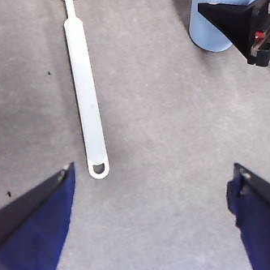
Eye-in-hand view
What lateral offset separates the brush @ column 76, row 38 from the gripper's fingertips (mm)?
Left: 80 millimetres
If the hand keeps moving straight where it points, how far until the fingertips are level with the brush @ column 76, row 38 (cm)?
About 26.6 centimetres
